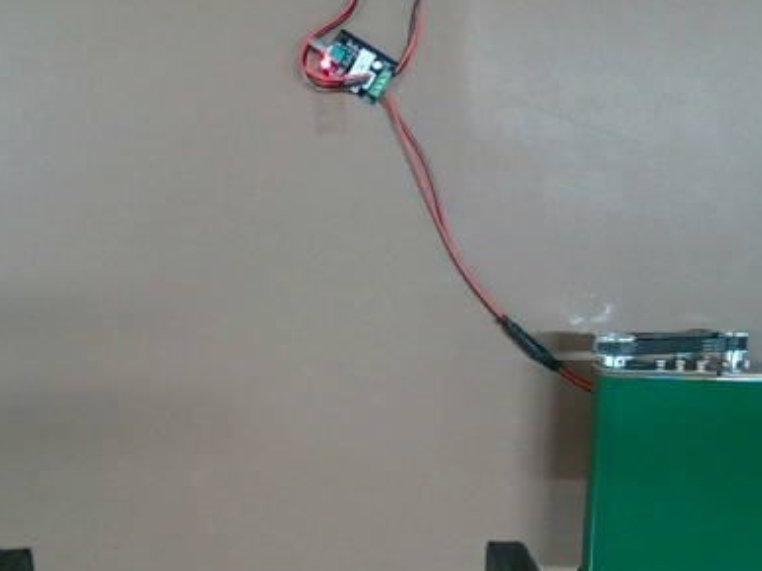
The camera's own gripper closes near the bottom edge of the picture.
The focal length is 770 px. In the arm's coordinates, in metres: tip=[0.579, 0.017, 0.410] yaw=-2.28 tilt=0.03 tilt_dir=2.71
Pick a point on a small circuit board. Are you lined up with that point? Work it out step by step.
Small circuit board: at (353, 58)
Spot straight below the gripper: (296, 293)
Offset right in the picture ~ 0.044 m
Offset up in the picture ~ 0.172 m
Picture right, in the arm's axes = (cos(yaw), sin(yaw)) = (cos(-2.28), sin(-2.28)) = (-0.651, -0.759)
Picture up, in the arm's axes = (-sin(yaw), cos(yaw)) = (0.759, -0.651)
Move = offset right * picture right + offset up * picture up = 0.044 * (-0.651, -0.759) + 0.172 * (0.759, -0.651) = (0.102, -0.145) m
Goal = tip + move = (0.579, 0.017) + (0.102, -0.145) = (0.681, -0.128) m
Distance to move = sqrt(0.102**2 + (-0.145)**2) = 0.177 m
Lined up (within 0.02 m)? 0.177 >= 0.02, so no
